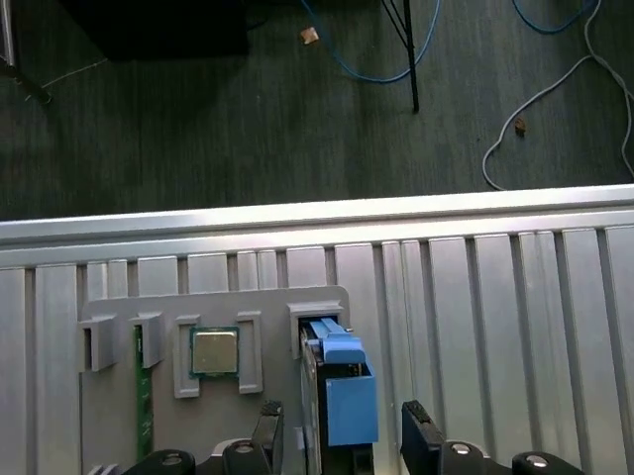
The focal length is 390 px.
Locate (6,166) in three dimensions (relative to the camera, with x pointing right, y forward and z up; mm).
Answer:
(-882, 1098, 214)

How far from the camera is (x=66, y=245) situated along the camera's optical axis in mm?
312

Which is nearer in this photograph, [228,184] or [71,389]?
[71,389]

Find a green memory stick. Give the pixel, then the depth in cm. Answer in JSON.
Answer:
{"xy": [144, 396], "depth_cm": 27.9}

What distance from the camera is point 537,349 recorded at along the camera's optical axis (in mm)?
323

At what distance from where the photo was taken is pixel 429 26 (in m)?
1.228

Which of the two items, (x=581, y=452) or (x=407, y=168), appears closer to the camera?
(x=581, y=452)

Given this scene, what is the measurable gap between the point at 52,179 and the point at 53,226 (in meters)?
0.975

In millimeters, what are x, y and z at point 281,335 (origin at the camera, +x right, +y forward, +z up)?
(-27, 303, -73)

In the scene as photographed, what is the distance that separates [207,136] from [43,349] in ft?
3.046

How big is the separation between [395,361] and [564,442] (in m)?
0.156

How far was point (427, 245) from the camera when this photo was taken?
32.9 cm

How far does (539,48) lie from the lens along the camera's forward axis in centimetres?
124.9

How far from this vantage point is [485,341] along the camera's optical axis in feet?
1.057

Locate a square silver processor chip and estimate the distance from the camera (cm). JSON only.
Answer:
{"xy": [214, 351], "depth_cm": 28.7}

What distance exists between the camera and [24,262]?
303mm

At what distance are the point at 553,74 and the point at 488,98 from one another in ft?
0.780

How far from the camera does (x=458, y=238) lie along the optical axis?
32.8cm
